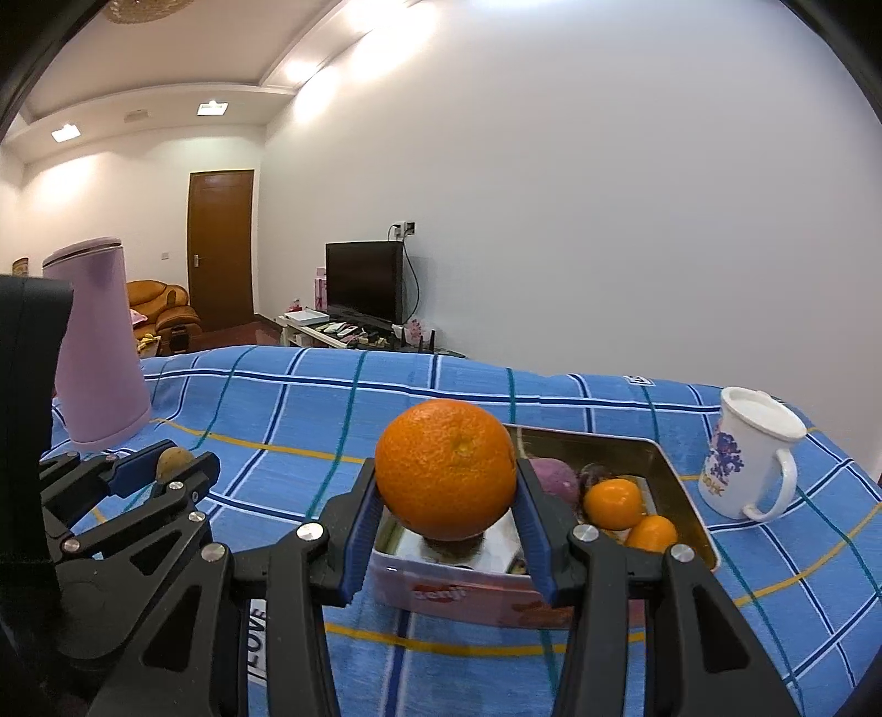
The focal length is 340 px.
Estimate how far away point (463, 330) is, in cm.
166.6
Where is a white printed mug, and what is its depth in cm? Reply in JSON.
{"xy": [727, 488], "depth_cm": 21.0}
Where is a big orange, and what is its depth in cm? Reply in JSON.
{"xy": [445, 459], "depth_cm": 9.7}
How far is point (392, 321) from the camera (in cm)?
179.5
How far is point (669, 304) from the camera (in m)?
0.980
